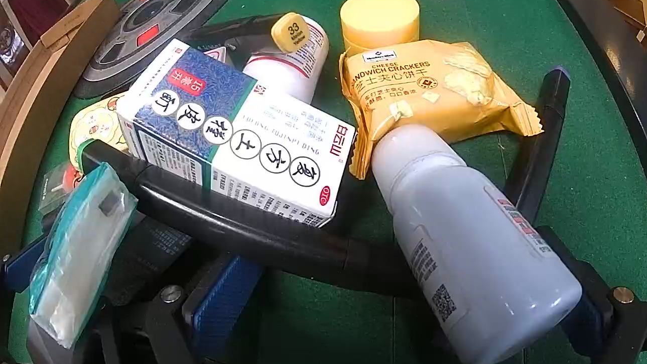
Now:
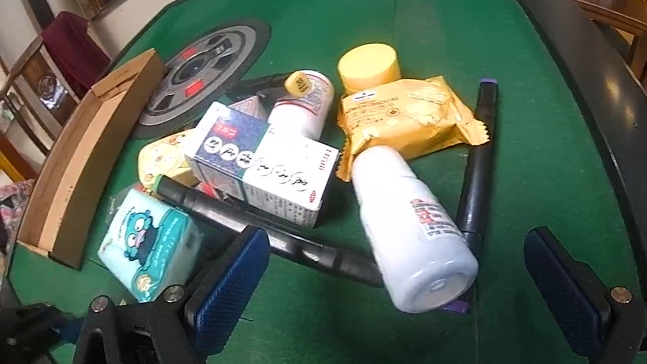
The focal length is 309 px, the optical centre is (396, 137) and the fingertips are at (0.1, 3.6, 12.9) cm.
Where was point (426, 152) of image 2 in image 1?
[459, 139]
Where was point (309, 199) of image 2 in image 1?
[319, 200]
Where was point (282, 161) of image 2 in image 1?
[276, 138]
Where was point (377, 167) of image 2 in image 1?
[424, 158]
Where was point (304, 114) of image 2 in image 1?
[291, 74]
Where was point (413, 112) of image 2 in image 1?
[457, 86]
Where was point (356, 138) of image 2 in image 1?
[379, 116]
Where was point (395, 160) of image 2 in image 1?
[444, 148]
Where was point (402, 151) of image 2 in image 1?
[442, 136]
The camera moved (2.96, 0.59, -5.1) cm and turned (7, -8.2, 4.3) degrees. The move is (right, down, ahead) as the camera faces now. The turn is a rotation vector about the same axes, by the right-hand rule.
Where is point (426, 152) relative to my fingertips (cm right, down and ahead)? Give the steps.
Match in image 1: (459, 139)
Lens distortion: small
With the camera's turn undone = (459, 139) rotated by (-7, 8.2, -4.3) degrees = (509, 171)
Disparity in x = 509 - 426 = 83 px
Pixels from centre = 509 - 396 = 113 px
Depth = (focal length * move right - pixels from centre * move ahead) / disparity = (309 * 2.96 - 113 * (-5.1)) / 83 = (914.64 - (-576.3)) / 83 = 1490.94 / 83 = 18.0 cm
Right of the camera = (x - centre x) * depth / focal length = (426 - 396) * 18.0 / 309 = 1.7 cm
Down from the camera = (y - centre y) * depth / focal length = (152 - 137) * 18.0 / 309 = 0.9 cm
Offset = (right, down, depth) - fingertips = (1.7, 0.9, 18.0) - (0.1, 3.6, 12.9) = (1.6, -2.7, 5.1) cm
Would closing now pinch that exact spot? no
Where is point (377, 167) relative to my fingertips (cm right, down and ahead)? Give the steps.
Match in image 1: (424, 158)
Lens distortion: small
With the camera's turn undone = (424, 158) rotated by (-7, 8.2, -4.3) degrees = (473, 193)
Disparity in x = 473 - 377 = 96 px
Pixels from centre = 473 - 396 = 77 px
Depth = (focal length * move right - pixels from centre * move ahead) / disparity = (309 * 2.96 - 77 * (-5.1)) / 96 = (914.64 - (-392.7)) / 96 = 1307.34 / 96 = 13.6 cm
Right of the camera = (x - centre x) * depth / focal length = (377 - 396) * 13.6 / 309 = -0.8 cm
Down from the camera = (y - centre y) * depth / focal length = (167 - 137) * 13.6 / 309 = 1.3 cm
Offset = (right, down, depth) - fingertips = (-0.8, 1.3, 13.6) - (0.1, 3.6, 12.9) = (-0.9, -2.3, 0.7) cm
Would closing now pinch that exact spot? no
